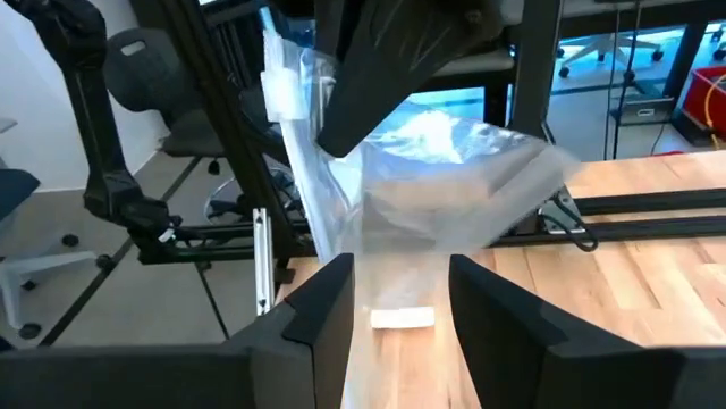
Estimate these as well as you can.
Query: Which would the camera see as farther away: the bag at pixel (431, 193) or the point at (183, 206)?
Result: the point at (183, 206)
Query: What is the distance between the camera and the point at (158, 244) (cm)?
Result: about 61.7 cm
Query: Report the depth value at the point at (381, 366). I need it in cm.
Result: about 43.0 cm
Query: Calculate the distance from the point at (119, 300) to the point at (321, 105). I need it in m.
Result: about 1.868 m
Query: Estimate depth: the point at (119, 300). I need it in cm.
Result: about 158.6 cm
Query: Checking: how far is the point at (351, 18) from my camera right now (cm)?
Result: about 12.7 cm
